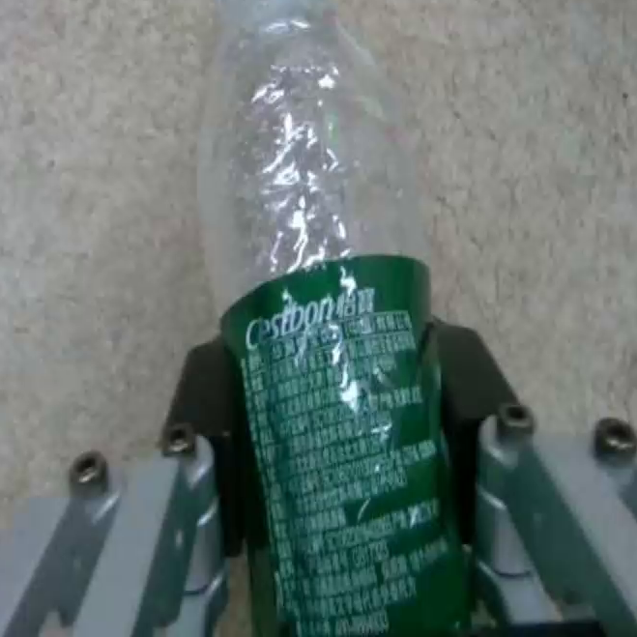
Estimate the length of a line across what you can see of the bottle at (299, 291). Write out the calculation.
Actual size ≈ 4.8 cm
Endpoints: (215, 302), (428, 275)
Size in pixels = √((428 − 215)² + (302 − 275)²) = 215 px
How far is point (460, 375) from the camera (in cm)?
10.5
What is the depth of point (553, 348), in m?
0.15
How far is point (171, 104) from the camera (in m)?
0.16
